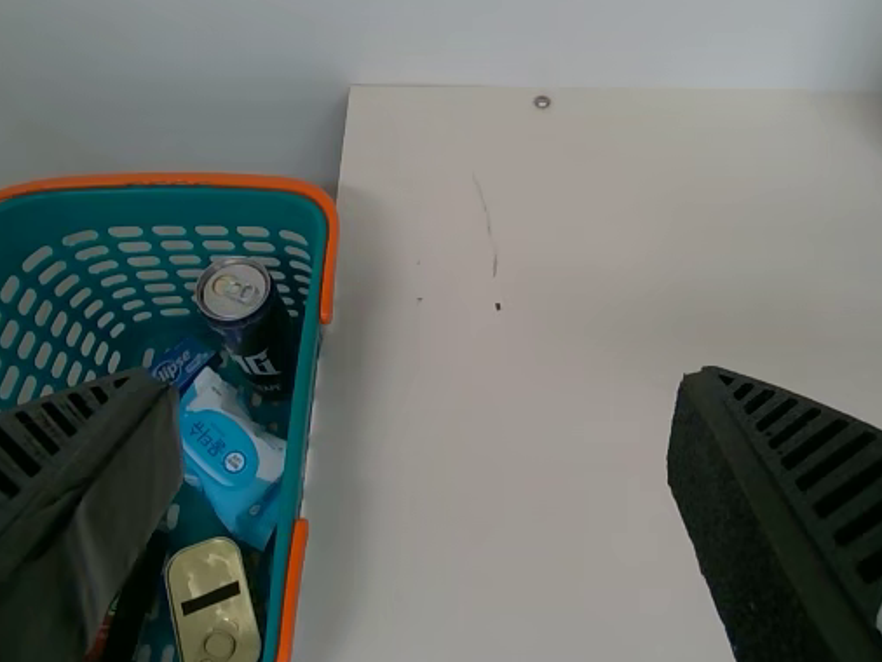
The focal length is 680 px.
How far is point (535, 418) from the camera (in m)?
0.463
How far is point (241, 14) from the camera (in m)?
0.538
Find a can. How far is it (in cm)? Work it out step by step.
Pixel: (246, 323)
Opposite edges: (223, 347), (284, 306)
Size in pixels = sqrt((284 - 223)^2 + (347 - 306)^2) = 73 px
Actual size: about 5.6 cm
Distance = focal length * actual size / size in pixels = 680 * 5.6 / 73 = 52.2 cm
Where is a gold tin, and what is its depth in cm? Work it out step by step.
Pixel: (213, 612)
Opposite edges: (173, 622), (253, 604)
Size in pixels = sqrt((253 - 173)^2 + (622 - 604)^2) = 82 px
Actual size: about 5.8 cm
Distance = focal length * actual size / size in pixels = 680 * 5.8 / 82 = 48.1 cm
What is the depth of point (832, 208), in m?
0.545
